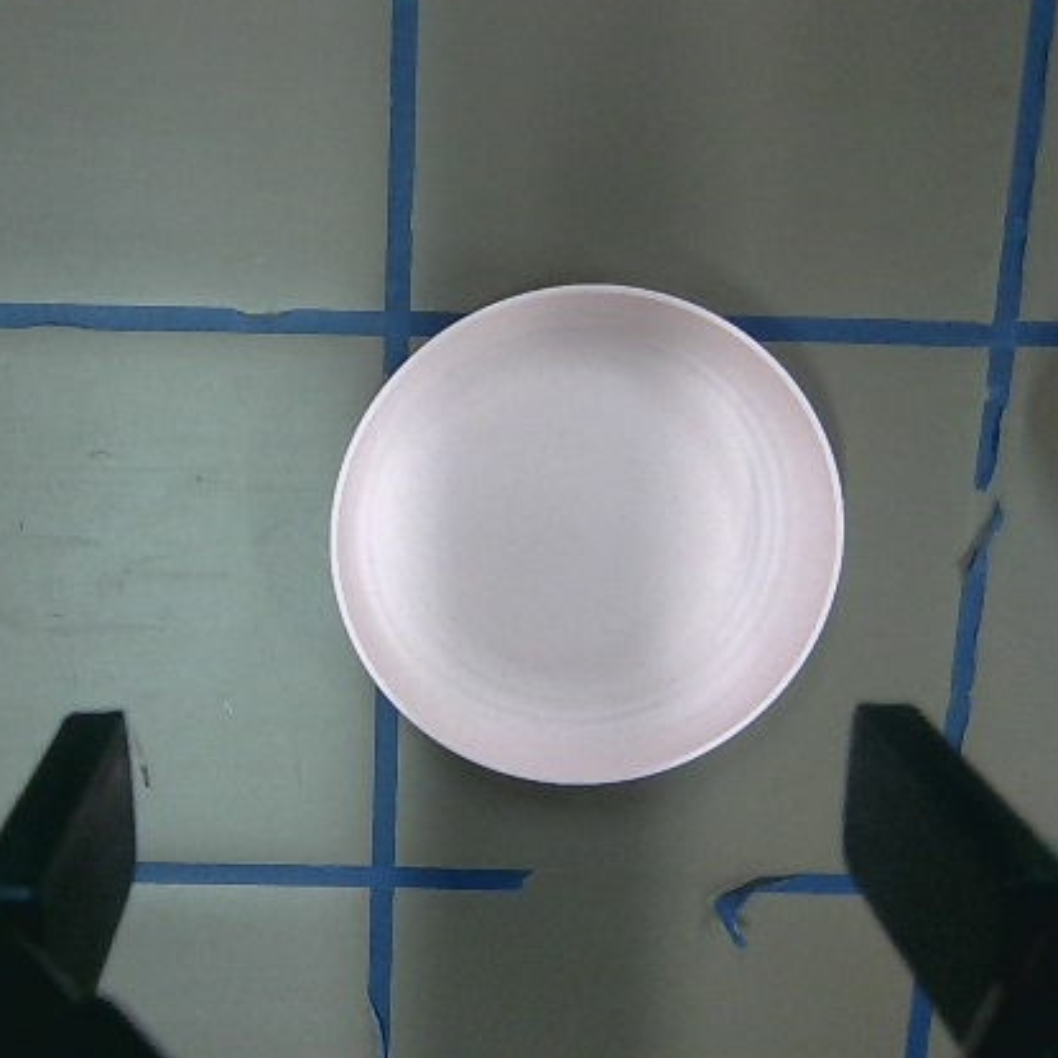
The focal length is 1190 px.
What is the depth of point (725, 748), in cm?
50.3
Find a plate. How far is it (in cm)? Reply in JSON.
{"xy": [587, 531], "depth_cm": 48.2}
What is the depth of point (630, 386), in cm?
47.1
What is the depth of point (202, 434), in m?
0.479
